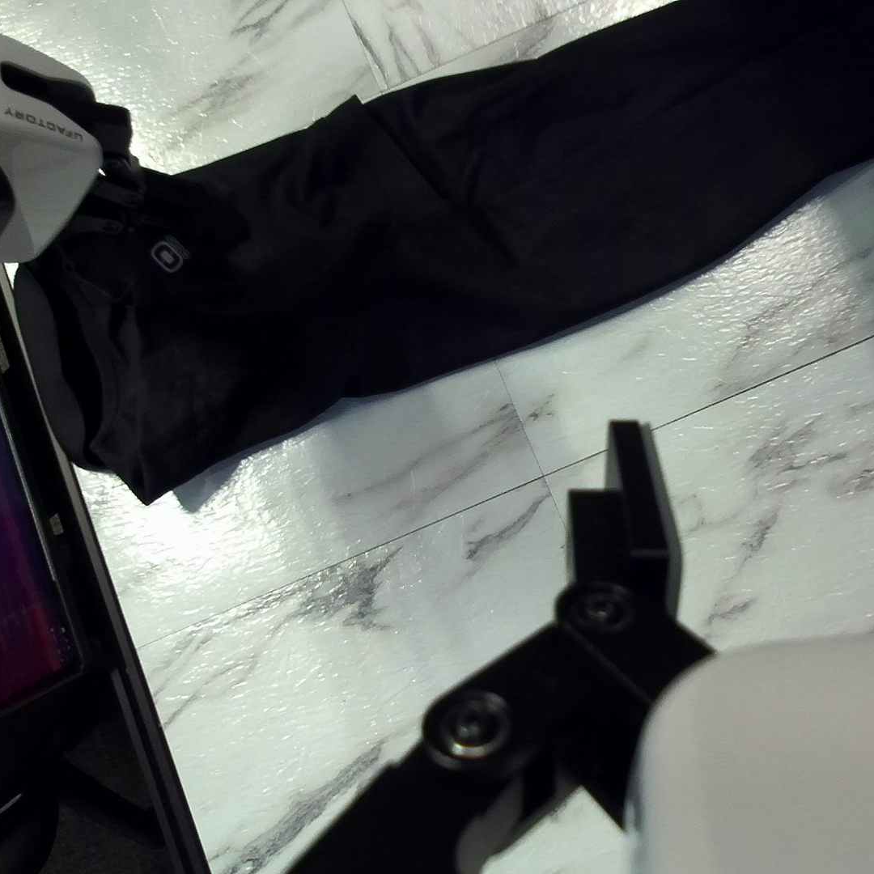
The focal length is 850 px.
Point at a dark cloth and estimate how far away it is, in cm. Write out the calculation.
Pixel: (500, 201)
Opposite edges: (474, 72), (577, 323)
Size in the image = sqrt((577 - 474)^2 + (323 - 72)^2) = 271 px
Physical size: about 19.7 cm
Distance = focal length * physical size / size in the image = 850 * 19.7 / 271 = 61.8 cm
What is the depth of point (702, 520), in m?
0.568
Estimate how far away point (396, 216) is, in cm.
56.2
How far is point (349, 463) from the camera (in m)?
0.592
